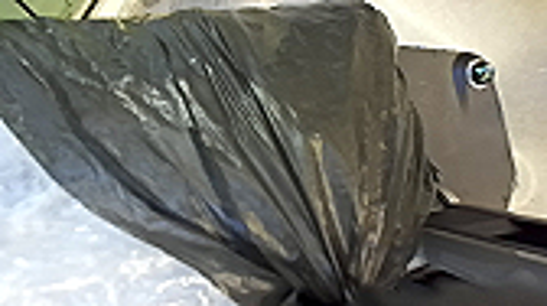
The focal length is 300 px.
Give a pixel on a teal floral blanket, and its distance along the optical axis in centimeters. Not in this picture.
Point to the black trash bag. 245,148
